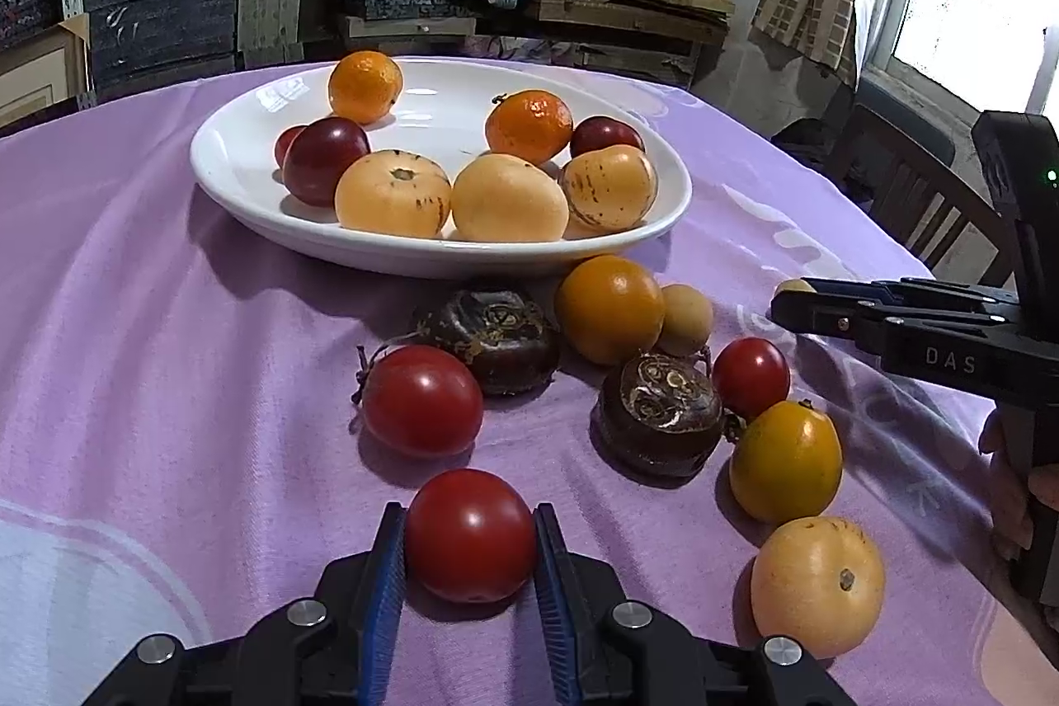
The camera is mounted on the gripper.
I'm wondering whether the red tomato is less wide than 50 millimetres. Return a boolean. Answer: true
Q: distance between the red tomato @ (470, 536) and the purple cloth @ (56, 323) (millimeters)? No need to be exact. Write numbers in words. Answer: one hundred seventy-five millimetres
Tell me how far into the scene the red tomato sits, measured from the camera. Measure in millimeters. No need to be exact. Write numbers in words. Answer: one hundred three millimetres
